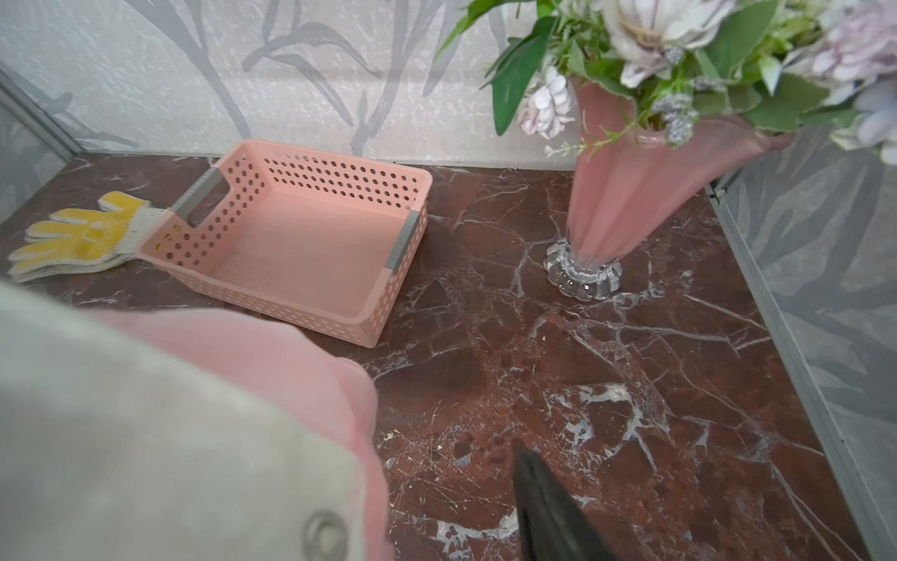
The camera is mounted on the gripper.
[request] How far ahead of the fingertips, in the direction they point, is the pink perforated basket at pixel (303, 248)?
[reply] 35.3 cm
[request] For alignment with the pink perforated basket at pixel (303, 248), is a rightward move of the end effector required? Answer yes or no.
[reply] no
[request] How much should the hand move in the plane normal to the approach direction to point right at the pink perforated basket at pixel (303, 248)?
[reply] 19.3 cm to the left / 7.0 cm down
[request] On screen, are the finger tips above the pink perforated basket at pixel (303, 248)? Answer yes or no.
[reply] no
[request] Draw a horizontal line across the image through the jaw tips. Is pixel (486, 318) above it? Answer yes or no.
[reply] yes
